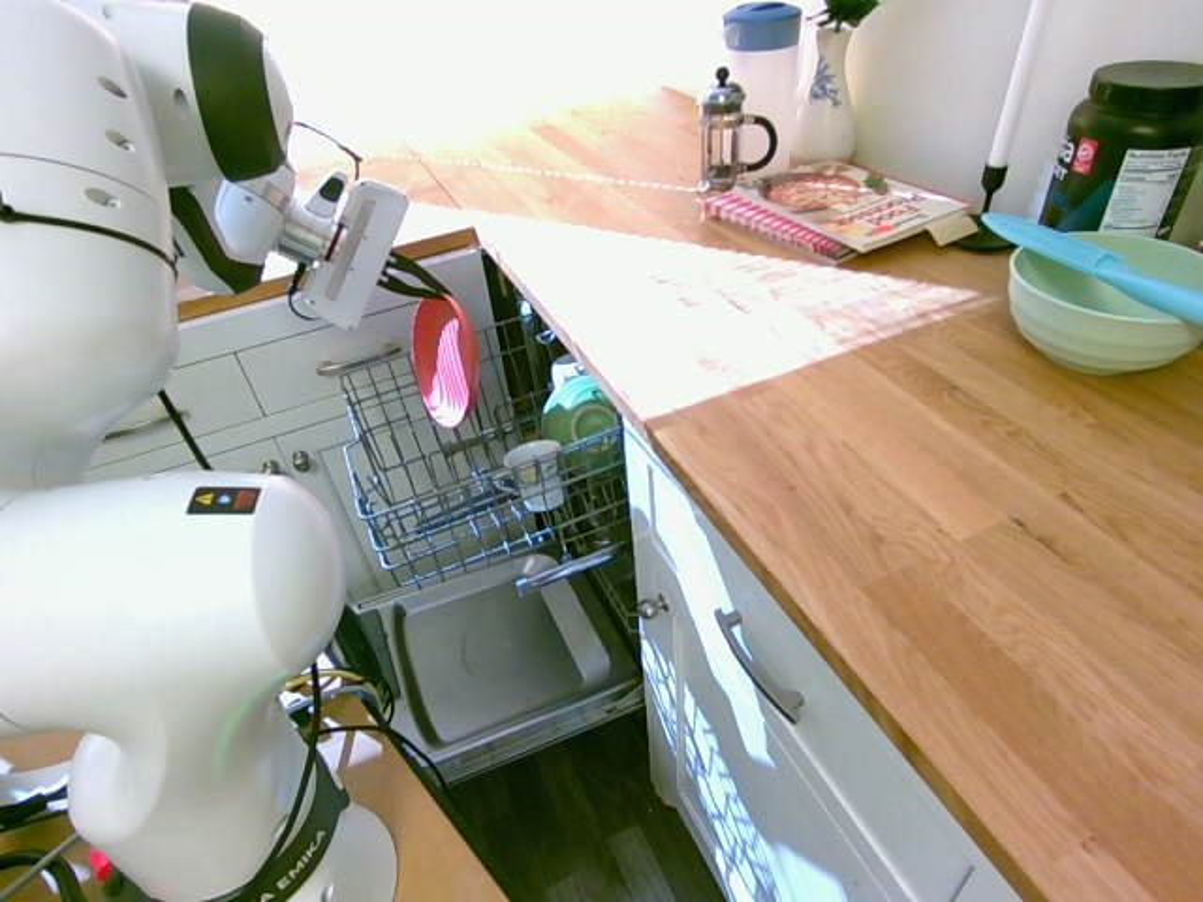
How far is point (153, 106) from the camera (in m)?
0.43
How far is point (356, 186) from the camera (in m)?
0.94
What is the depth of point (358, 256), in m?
0.97
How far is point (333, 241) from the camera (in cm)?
94.1
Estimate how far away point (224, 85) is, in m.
0.44
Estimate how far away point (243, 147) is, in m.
0.47
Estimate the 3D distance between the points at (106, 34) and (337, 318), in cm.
56.2
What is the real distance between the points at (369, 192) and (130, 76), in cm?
54.7
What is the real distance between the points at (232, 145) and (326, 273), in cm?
50.9
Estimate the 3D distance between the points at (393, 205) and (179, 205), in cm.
34.6
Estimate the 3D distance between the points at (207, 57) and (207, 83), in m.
0.01
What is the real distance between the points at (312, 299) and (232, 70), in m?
0.54
